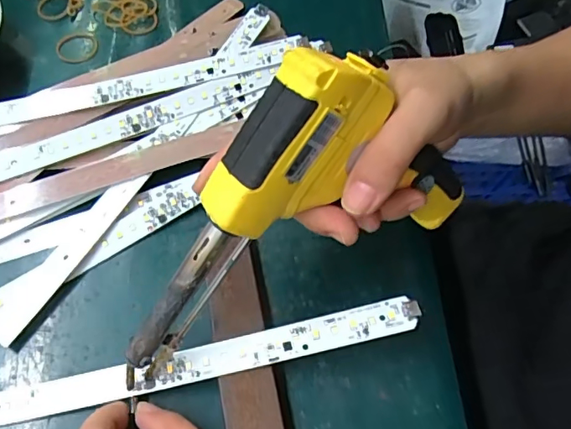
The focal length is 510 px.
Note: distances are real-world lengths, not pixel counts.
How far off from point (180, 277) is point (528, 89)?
222 mm

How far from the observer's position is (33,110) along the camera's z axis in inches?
13.17

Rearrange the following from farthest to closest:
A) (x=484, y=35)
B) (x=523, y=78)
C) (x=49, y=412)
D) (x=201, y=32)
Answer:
(x=484, y=35) → (x=201, y=32) → (x=523, y=78) → (x=49, y=412)

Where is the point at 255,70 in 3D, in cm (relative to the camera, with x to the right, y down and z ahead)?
(-2.2, -10.0, 35.1)

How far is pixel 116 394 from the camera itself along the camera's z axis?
0.27 metres

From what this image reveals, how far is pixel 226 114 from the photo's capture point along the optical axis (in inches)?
13.69

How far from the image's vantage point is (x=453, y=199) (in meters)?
0.30

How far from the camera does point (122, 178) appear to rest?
321mm

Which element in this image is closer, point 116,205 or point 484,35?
point 116,205

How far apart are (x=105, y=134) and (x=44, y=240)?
80mm

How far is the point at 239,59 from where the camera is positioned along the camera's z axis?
1.152 ft

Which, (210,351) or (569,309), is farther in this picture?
(569,309)

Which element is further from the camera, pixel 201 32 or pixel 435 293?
pixel 201 32

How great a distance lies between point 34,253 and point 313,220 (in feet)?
0.60

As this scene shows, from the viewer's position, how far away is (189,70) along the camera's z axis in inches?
13.67

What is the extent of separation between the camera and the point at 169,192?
327mm

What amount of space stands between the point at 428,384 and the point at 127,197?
0.684 feet

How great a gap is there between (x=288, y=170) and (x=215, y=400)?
14.4cm

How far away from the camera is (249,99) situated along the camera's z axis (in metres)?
0.35

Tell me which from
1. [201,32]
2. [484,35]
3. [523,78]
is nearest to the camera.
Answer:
[523,78]

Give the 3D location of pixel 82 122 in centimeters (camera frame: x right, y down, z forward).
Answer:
(-14.0, -6.3, 33.5)

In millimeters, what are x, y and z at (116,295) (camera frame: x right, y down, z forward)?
(-103, 49, 301)

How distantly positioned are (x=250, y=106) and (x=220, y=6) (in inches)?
4.80
